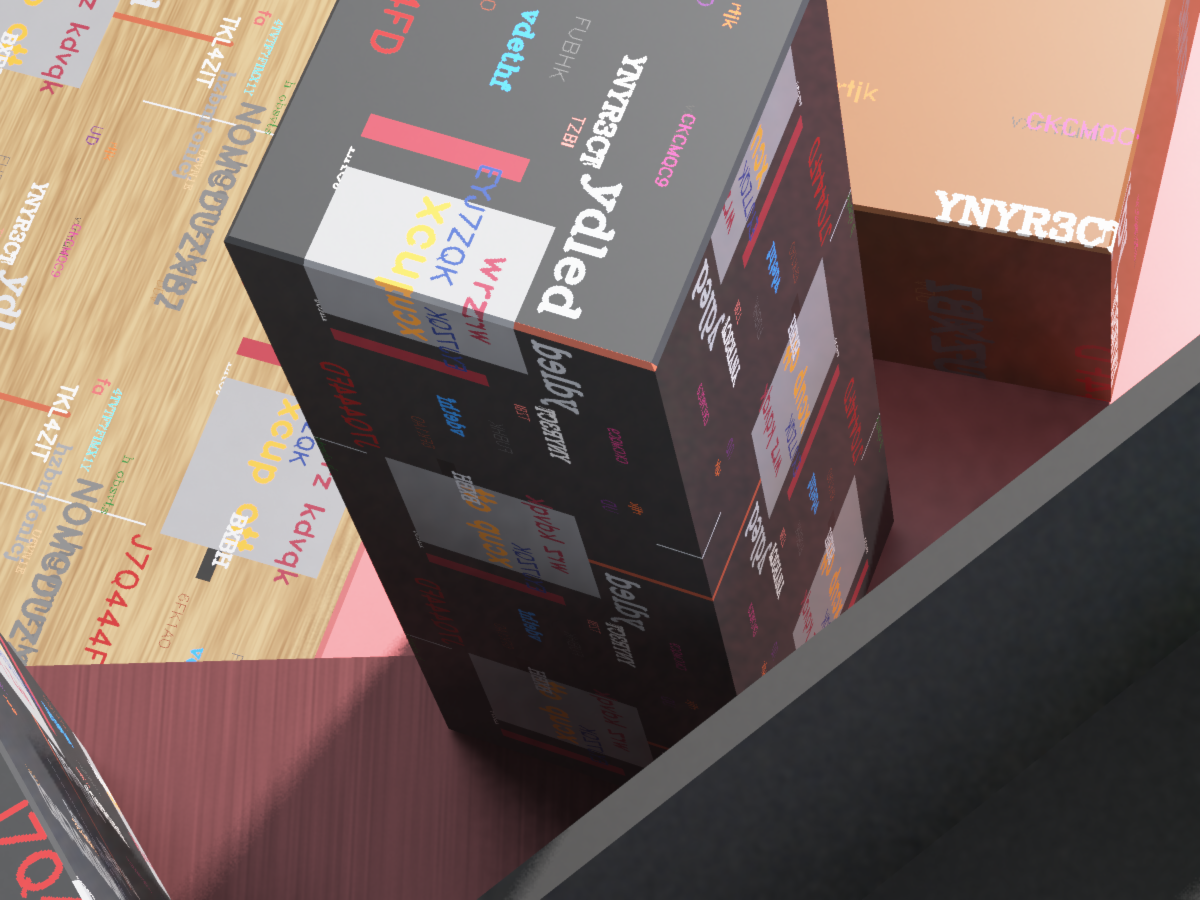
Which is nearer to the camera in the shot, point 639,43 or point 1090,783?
point 639,43

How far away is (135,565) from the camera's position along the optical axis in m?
1.780

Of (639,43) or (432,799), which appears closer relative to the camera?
(639,43)

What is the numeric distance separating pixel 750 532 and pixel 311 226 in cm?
11.0

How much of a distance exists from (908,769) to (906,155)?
11.8 cm

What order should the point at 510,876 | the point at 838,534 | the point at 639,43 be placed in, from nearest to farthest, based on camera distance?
the point at 639,43
the point at 510,876
the point at 838,534

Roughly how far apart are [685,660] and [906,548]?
0.364ft

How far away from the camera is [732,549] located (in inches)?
24.04

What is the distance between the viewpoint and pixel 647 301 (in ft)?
1.750

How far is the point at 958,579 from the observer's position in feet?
2.001

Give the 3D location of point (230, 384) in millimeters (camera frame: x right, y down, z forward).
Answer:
(-179, -32, 1814)

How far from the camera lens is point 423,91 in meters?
0.552

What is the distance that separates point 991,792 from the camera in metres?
0.711

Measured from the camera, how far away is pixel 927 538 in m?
0.741

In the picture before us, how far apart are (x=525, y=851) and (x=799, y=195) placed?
18.9 cm

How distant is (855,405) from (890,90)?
0.071m

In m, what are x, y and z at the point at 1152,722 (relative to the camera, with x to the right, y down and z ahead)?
(0.106, 0.052, 0.715)

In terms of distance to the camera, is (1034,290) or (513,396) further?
(1034,290)

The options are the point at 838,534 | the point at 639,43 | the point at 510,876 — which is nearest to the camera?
the point at 639,43

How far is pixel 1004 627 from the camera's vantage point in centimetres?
64.3

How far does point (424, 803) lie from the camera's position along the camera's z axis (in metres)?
0.730

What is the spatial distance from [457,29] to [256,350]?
127.2 cm

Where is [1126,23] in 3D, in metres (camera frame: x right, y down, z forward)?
(0.100, -0.081, 0.708)
